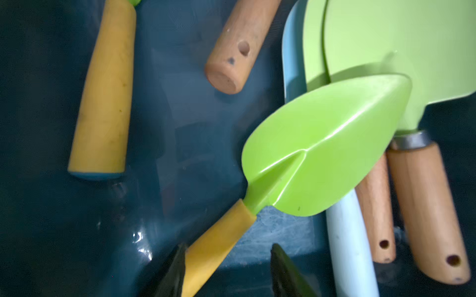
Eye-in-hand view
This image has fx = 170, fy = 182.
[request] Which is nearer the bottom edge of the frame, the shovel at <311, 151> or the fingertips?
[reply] The fingertips
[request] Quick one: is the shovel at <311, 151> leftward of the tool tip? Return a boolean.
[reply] False
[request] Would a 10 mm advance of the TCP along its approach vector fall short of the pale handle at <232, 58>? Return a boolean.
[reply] True
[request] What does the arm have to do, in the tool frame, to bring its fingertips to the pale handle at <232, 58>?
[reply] Right by 1 mm, up by 86 mm, forward by 28 mm
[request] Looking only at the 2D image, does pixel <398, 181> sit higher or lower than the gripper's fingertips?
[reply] Higher
